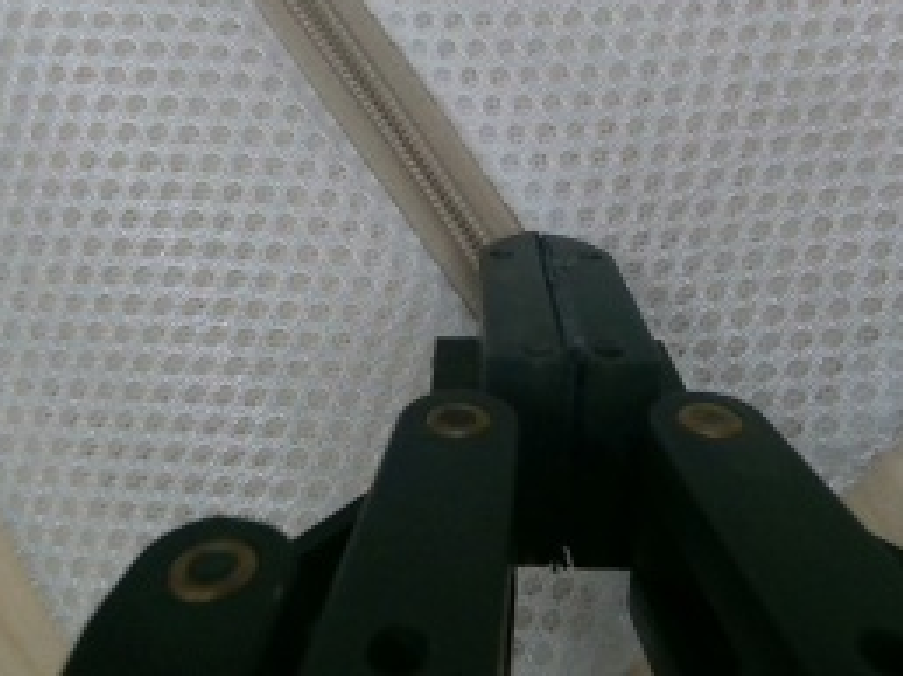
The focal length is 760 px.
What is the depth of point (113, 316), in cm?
11.9
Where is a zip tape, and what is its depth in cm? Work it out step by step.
Location: (337, 29)
Edge pixels: (309, 75), (380, 25)
Span in pixels = √((380 - 309)² + (75 - 25)²) = 87 px
Actual span ≈ 1.4 cm
Distance from the camera = focal length × actual span / span in pixels = 760 × 1.4 / 87 = 12.2 cm
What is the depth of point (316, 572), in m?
0.063
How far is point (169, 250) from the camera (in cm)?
11.9
